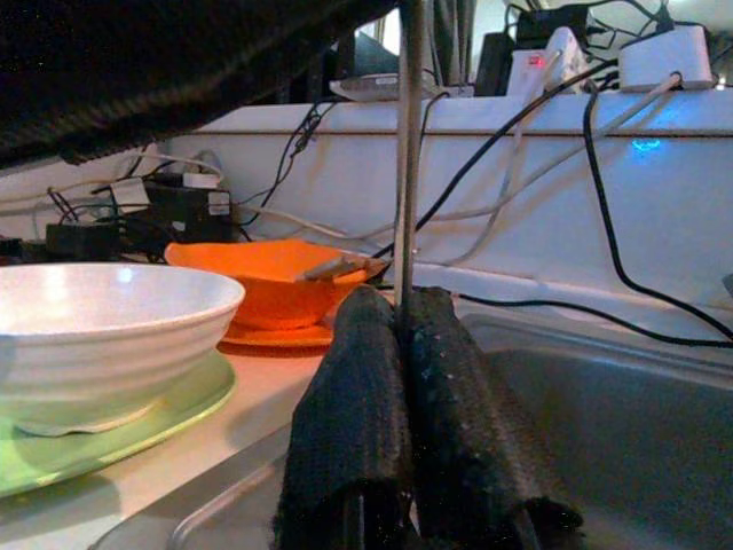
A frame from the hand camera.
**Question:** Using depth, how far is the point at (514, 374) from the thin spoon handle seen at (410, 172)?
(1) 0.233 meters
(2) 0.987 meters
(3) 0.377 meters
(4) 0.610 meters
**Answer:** 3

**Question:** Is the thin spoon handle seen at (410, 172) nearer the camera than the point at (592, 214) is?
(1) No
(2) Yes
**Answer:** 2

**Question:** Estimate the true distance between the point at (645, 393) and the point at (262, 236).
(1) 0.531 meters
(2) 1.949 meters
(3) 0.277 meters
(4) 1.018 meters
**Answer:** 1

